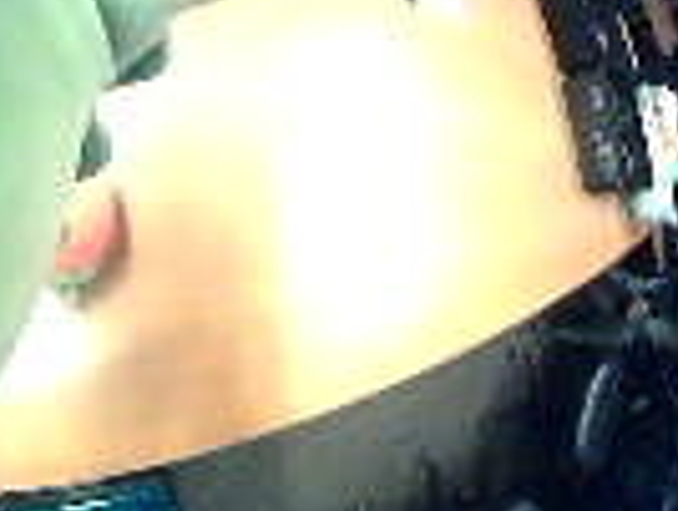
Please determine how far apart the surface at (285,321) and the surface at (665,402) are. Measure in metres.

2.312 metres

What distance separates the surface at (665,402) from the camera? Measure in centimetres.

158.3 centimetres

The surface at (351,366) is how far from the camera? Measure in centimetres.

49.0 centimetres

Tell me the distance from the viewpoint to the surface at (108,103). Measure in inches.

13.6 inches

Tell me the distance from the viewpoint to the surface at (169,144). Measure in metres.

0.379 metres

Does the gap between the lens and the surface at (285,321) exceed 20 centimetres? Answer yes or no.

yes

